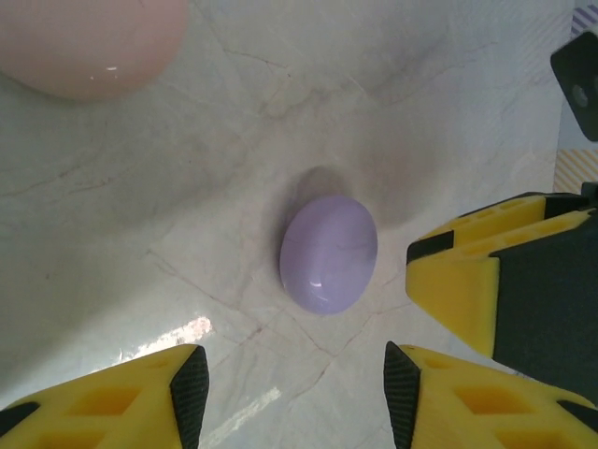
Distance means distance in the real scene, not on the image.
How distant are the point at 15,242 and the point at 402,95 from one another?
0.18 meters

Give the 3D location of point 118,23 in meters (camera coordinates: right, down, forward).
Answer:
(-0.037, -0.043, 0.077)

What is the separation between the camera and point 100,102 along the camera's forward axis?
0.308 feet

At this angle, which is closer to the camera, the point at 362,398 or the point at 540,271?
the point at 540,271

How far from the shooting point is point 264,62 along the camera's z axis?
0.419 ft

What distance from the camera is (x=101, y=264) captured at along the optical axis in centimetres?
10.0

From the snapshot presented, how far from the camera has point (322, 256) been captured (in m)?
0.14

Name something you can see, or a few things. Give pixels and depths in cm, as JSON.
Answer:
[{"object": "pink disc", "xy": [89, 42], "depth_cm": 7.5}, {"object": "charging case", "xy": [329, 253], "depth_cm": 13.9}]

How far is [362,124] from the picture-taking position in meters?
0.17

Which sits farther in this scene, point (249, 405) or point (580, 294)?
point (249, 405)

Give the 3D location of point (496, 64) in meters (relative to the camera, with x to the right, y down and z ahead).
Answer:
(0.153, -0.122, 0.274)

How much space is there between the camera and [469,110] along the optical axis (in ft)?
0.83

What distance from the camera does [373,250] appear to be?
16.0cm

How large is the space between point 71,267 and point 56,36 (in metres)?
0.06

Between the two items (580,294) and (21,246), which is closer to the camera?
(21,246)

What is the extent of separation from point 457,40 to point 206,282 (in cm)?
21.2

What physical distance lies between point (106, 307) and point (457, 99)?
234mm

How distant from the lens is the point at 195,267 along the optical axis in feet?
0.40
